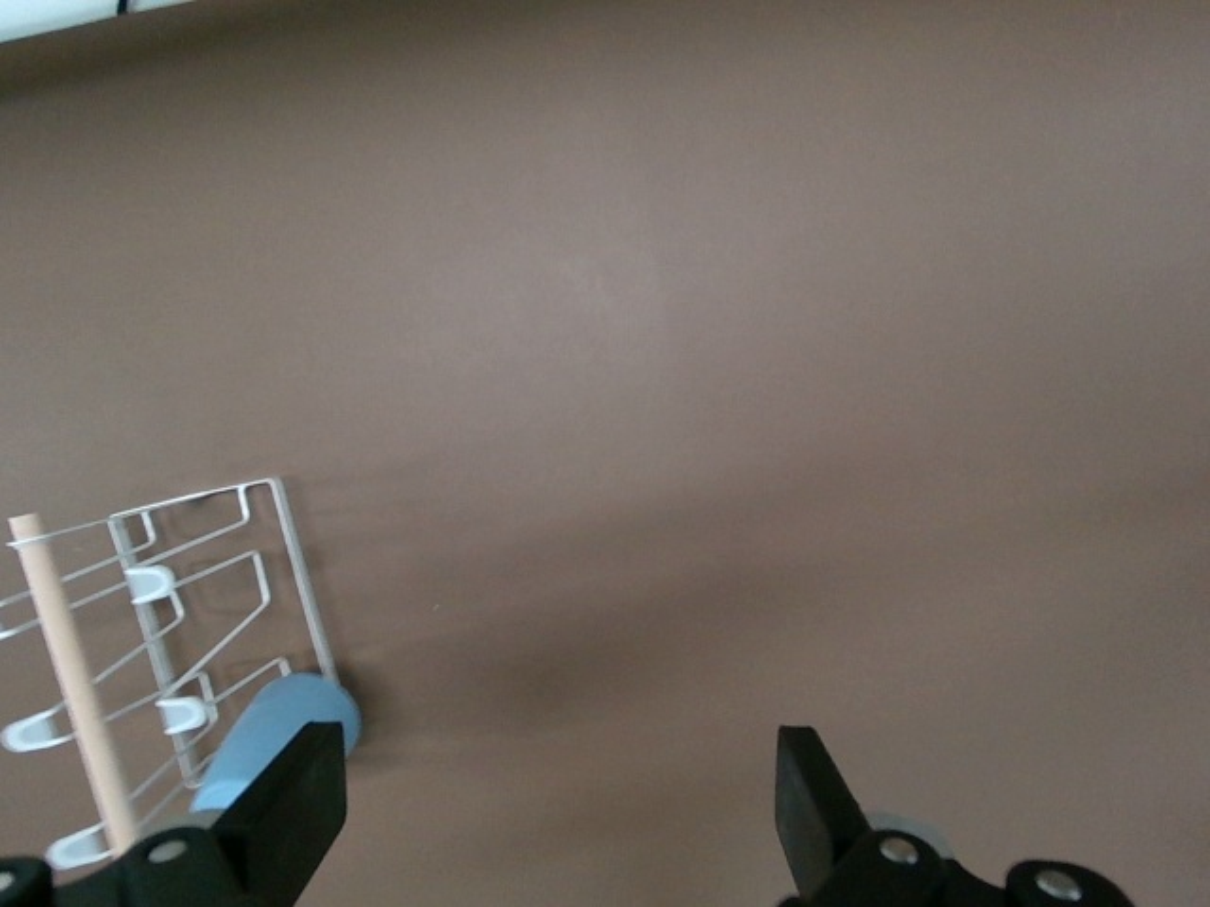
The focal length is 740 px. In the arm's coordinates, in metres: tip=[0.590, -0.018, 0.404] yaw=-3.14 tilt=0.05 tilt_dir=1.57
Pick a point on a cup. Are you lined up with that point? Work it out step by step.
Cup: at (265, 732)
Where the gripper would land: (597, 470)
Gap right in the image ≈ -0.220 m
Gap up in the image ≈ -0.154 m
Image right, in the arm's axes = (cos(yaw), sin(yaw)) = (cos(-3.14), sin(-3.14)) = (-1.000, -0.002)
Image up, in the arm's axes = (-sin(yaw), cos(yaw)) = (0.002, -1.000)
Move = gap right × image right + gap up × image up = -0.220 × (-1.000, -0.002) + (-0.154) × (0.002, -1.000) = (0.220, 0.154) m
New position = tip + move = (0.590, -0.018) + (0.220, 0.154) = (0.810, 0.136) m
Distance to move = √(0.220² + 0.154²) = 0.269 m
Lined up (within 0.02 m)? 0.269 ≥ 0.02, so no
